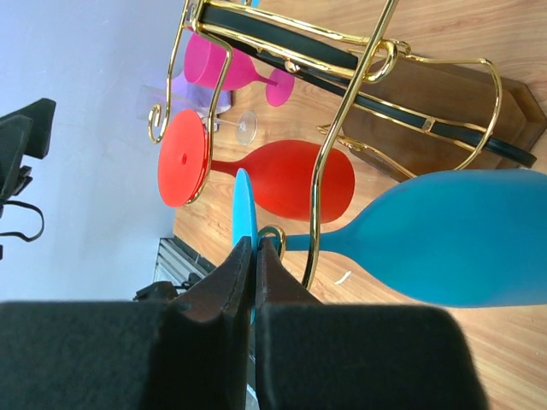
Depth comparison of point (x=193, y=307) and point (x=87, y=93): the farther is point (x=87, y=93).
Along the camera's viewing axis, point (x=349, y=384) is 2.9 cm out.
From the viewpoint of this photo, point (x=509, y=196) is 15.6 cm away.
